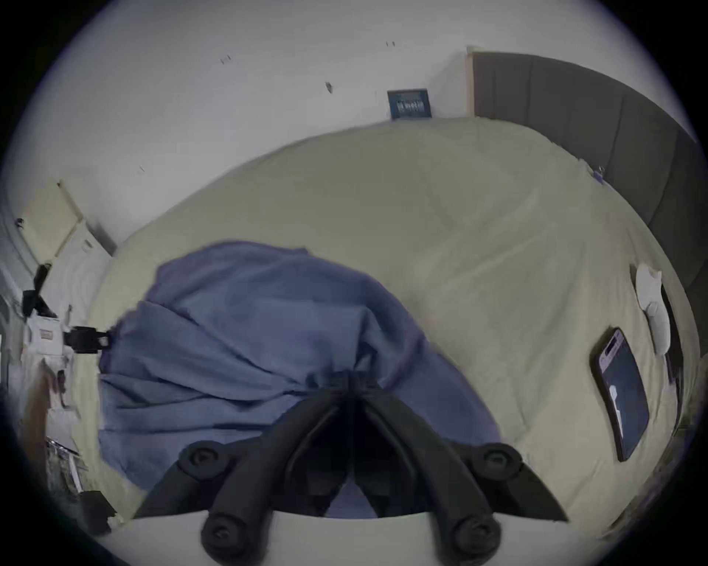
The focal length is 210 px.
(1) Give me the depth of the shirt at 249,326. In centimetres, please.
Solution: about 18.5 centimetres
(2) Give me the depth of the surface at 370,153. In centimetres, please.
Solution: about 39.9 centimetres
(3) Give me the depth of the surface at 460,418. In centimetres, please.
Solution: about 11.0 centimetres
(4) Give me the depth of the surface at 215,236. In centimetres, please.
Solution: about 32.3 centimetres
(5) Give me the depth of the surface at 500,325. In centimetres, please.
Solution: about 14.7 centimetres
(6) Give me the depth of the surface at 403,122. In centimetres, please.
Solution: about 59.0 centimetres
